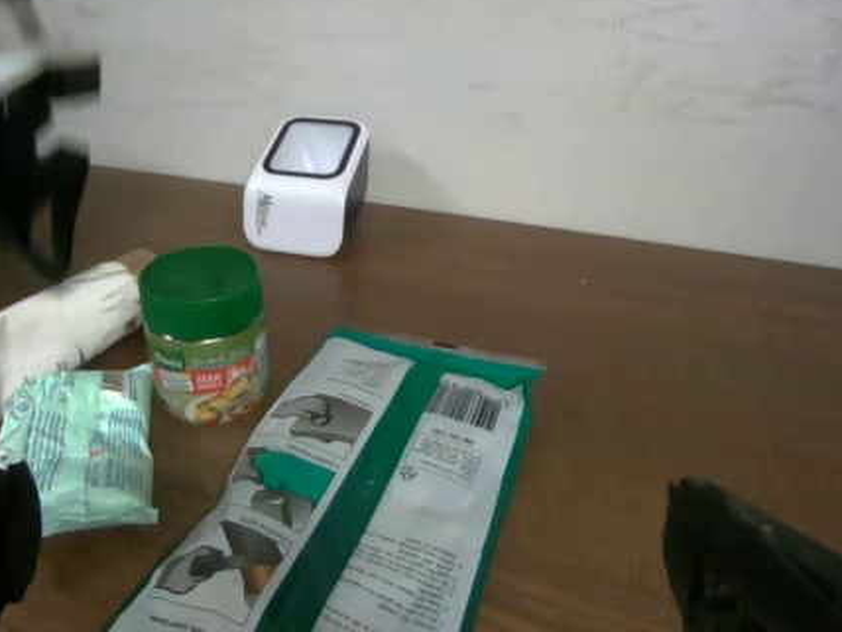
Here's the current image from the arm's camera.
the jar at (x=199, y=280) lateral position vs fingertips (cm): left by 7.4
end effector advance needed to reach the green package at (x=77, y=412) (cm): 19.4
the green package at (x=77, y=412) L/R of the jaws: left
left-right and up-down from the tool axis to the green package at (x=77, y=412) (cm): left by 13.4 / down by 12.8
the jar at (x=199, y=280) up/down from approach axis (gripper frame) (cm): down by 7.2
